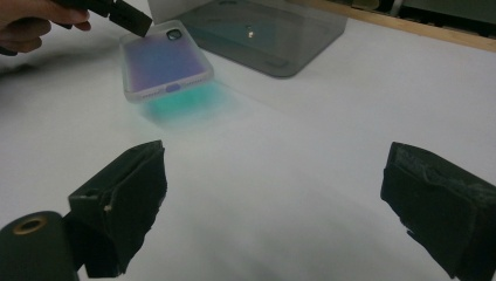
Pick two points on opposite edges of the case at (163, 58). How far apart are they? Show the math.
Physical size ≈ 7.6 cm
Edge pixels: (121, 72), (199, 48)
Apparent size = √((199 - 121)² + (72 - 48)²) = 82 px
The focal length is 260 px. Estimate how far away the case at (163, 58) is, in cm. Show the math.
Depth = focal length · physical size / apparent size = 260 · 7.6 / 82 = 24.1 cm
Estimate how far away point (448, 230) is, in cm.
6.4
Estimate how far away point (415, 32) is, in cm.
38.8
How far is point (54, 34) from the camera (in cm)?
35.3
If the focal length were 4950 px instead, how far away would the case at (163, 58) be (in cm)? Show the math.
Depth = focal length · physical size / apparent size = 4950 · 7.6 / 82 = 458.8 cm
